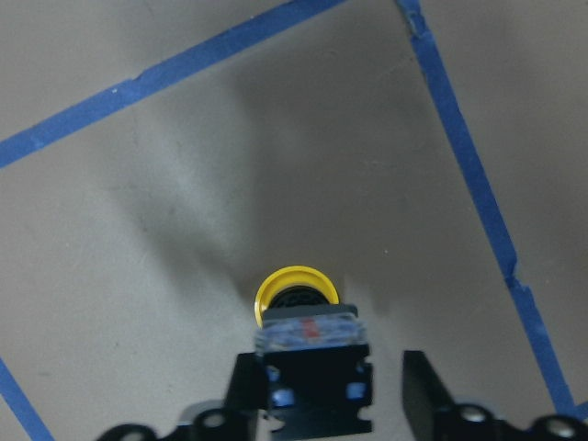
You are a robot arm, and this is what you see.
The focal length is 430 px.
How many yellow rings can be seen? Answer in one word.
One
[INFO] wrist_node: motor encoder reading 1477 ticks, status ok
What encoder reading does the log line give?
1477 ticks
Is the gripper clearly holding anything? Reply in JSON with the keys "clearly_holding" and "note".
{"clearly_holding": "unclear", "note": "a dark blocky item is between the black jaws, but it is hard to tell whether they grip it"}
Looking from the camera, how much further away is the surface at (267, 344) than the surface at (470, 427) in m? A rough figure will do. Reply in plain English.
It's 0.03 meters deeper.
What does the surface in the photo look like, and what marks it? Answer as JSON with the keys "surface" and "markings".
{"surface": "plain grey, flat", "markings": "strips of blue tape"}
